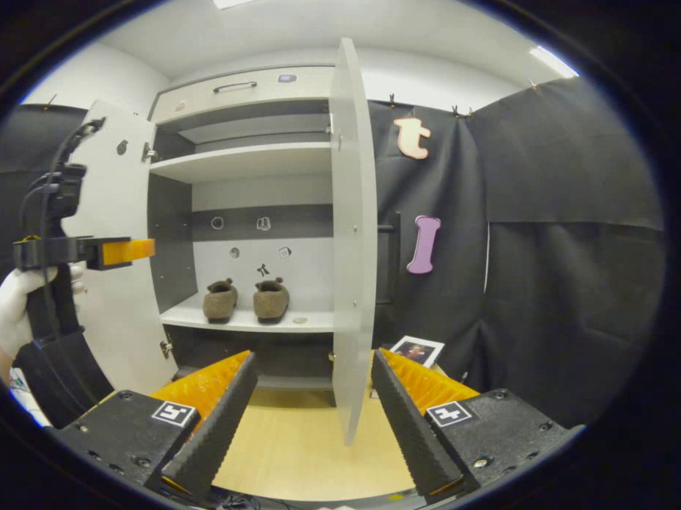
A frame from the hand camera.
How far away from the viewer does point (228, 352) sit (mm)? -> Point (228, 352) is at a depth of 643mm.
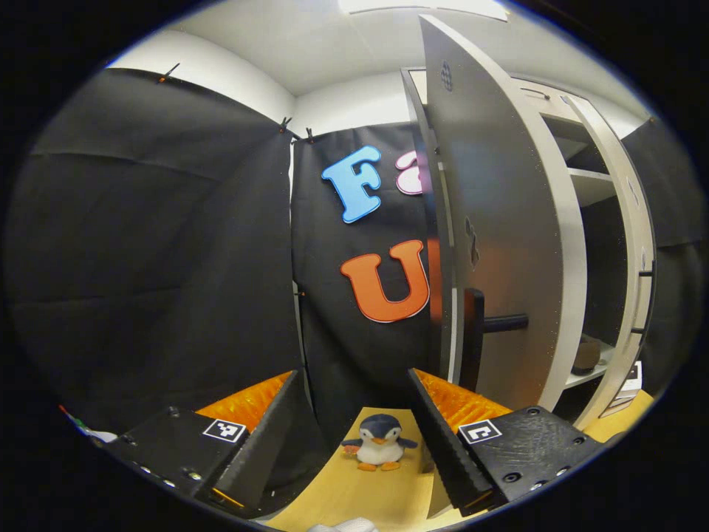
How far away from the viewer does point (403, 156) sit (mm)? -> Point (403, 156) is at a depth of 838mm.
